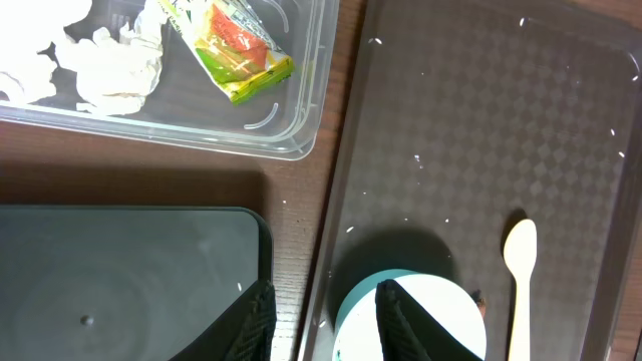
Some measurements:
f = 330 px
the black tray at pixel x=494, y=129 side relative to gripper (left/right): right
viewer distance to the black tray at pixel x=494, y=129: 11 in
